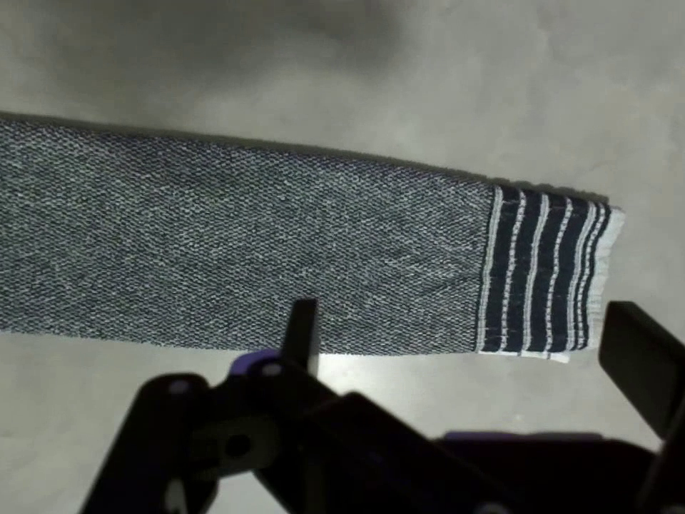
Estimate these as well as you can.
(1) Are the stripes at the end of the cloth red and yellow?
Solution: No, they're white on a dark navy or black band.
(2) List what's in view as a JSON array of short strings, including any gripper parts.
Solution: ["folded woven cloth", "dark gripper parts", "grey surface"]
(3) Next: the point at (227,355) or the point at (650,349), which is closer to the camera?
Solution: the point at (650,349)
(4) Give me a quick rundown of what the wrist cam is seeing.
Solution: A long folded cloth with a dark speckled weave lies across a plain grey surface, running out of frame on the left. Its right end has dark and white stripes and a pale edge. Dark gripper parts cover the bottom of the view.
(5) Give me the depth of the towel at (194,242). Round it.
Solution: ~38 cm
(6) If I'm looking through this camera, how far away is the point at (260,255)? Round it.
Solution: ~39 cm
